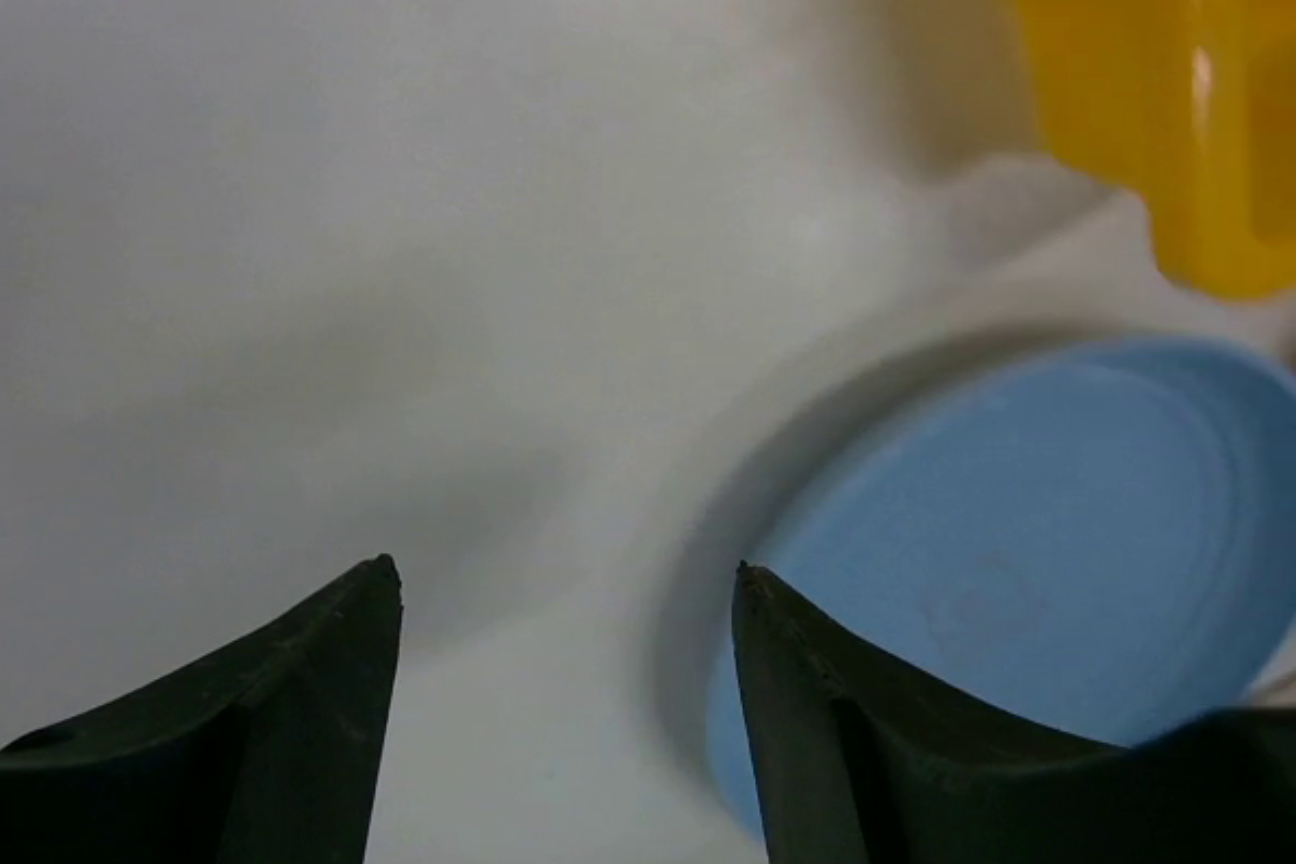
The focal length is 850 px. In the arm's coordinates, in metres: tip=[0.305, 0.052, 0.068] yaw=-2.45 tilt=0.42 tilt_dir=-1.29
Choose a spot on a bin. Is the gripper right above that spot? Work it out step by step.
Bin: pixel (1188, 111)
Where the gripper would land: (532, 432)
Error right in the image ≈ 0.103 m
Error up in the image ≈ 0.074 m
Image right, in the arm's axes = (cos(yaw), sin(yaw)) = (cos(-2.45), sin(-2.45)) = (-0.770, -0.638)
Image up, in the arm's axes = (-sin(yaw), cos(yaw)) = (0.638, -0.770)
Move = error right × image right + error up × image up = 0.103 × (-0.770, -0.638) + 0.074 × (0.638, -0.770) = (-0.032, -0.123) m
Goal = tip + move = (0.305, 0.052) + (-0.032, -0.123) = (0.273, -0.071) m
Length of the move = √((-0.032)² + (-0.123)²) = 0.127 m
Lined up (within 0.02 m)? 0.127 ≥ 0.02, so no
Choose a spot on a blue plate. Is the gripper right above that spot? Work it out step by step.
Blue plate: pixel (1038, 565)
Where the gripper would land: (532, 432)
Error right in the image ≈ 0.153 m
Error up in the image ≈ -0.059 m
Image right, in the arm's axes = (cos(yaw), sin(yaw)) = (cos(-2.45), sin(-2.45)) = (-0.770, -0.638)
Image up, in the arm's axes = (-sin(yaw), cos(yaw)) = (0.638, -0.770)
Move = error right × image right + error up × image up = 0.153 × (-0.770, -0.638) + (-0.059) × (0.638, -0.770) = (-0.155, -0.052) m
Goal = tip + move = (0.305, 0.052) + (-0.155, -0.052) = (0.150, 0.000) m
Length of the move = √((-0.155)² + (-0.052)²) = 0.163 m
Lined up (within 0.02 m)? 0.163 ≥ 0.02, so no
